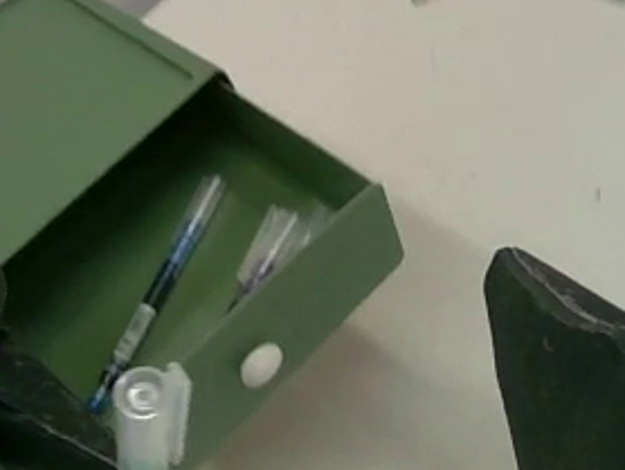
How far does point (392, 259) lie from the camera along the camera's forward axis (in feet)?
1.42

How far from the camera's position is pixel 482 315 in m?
0.57

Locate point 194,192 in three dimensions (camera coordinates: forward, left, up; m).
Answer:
(0.496, 0.067, 0.025)

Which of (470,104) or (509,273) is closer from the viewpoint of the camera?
(509,273)

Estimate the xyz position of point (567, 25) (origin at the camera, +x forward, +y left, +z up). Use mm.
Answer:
(692, -202, 166)

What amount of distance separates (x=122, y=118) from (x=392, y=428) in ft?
0.82

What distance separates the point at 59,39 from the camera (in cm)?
51.7

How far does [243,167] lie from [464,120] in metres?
0.24

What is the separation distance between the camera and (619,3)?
2.273ft

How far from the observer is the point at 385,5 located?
77.7 centimetres

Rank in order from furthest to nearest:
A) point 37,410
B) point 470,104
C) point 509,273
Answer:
1. point 470,104
2. point 37,410
3. point 509,273

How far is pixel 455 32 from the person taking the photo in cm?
72.9

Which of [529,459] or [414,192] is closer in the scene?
[529,459]

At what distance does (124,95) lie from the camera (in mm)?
465

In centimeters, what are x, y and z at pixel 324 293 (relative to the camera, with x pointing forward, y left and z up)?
(40.8, -0.5, -2.6)

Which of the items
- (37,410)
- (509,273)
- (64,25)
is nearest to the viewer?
(509,273)

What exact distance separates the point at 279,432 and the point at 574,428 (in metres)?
0.47

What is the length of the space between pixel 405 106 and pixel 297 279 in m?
0.34

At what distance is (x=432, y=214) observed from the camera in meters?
0.63

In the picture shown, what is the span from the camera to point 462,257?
1.973 ft

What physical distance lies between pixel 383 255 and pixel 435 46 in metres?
0.35

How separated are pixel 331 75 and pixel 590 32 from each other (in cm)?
21.1

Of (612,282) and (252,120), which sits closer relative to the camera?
(252,120)
